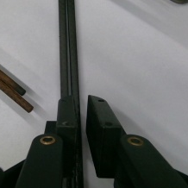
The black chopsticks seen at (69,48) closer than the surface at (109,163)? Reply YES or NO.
NO.

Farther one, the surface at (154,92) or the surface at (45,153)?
The surface at (154,92) is more distant.

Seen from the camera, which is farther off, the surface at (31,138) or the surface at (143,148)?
Looks like the surface at (31,138).

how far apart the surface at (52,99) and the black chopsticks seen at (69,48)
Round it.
My estimate is 4 cm.

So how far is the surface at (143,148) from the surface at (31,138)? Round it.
About 7 cm.

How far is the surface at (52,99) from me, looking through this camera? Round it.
Roughly 12 cm.

